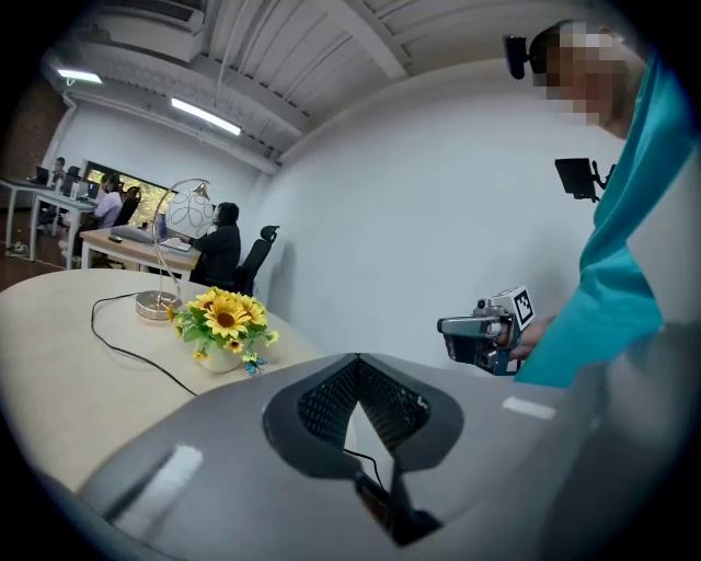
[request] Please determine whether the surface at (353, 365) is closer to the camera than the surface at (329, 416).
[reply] No
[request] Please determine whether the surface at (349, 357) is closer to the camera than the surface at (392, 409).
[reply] No
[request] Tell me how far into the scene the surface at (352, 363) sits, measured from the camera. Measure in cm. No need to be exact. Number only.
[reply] 9
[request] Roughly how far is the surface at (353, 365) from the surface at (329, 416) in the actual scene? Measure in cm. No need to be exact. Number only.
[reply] 3
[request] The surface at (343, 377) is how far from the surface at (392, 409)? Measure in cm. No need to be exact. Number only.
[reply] 3
